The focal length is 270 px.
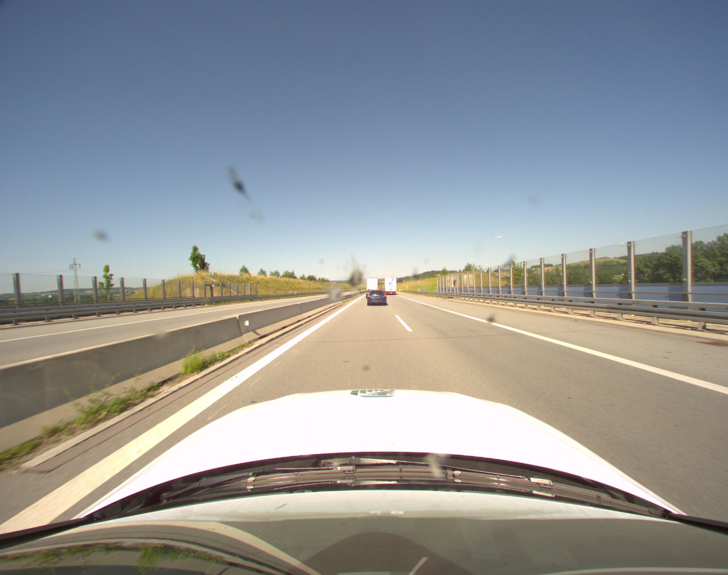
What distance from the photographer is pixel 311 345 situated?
24.0ft

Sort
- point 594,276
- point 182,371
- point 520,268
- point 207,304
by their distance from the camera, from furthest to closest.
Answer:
point 520,268 > point 207,304 > point 594,276 > point 182,371

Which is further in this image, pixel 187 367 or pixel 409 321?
pixel 409 321

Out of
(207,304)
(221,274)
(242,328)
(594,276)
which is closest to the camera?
(242,328)

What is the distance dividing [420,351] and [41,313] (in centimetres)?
2011

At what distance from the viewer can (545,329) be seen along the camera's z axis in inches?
375

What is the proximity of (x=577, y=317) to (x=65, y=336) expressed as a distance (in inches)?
838

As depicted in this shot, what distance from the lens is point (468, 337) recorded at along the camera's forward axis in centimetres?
822

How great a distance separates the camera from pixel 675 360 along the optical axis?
213 inches

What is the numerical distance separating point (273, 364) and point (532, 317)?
12308mm

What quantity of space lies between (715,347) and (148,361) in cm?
1176

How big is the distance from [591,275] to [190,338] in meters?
16.7

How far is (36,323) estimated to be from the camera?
1493cm

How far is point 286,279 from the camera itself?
72.7m

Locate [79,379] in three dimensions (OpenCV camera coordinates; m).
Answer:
(-3.52, 1.13, 3.32)

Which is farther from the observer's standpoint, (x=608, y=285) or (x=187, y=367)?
(x=608, y=285)

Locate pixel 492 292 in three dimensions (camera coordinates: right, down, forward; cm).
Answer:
(1013, 57, 2236)

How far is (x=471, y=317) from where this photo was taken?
13.6 m

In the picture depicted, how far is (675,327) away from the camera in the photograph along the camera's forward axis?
28.2ft

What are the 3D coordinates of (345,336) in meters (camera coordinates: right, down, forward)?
(-0.75, 1.60, 8.69)

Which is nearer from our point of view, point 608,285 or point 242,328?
point 242,328

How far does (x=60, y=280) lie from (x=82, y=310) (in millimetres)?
2335

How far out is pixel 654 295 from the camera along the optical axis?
1067 cm
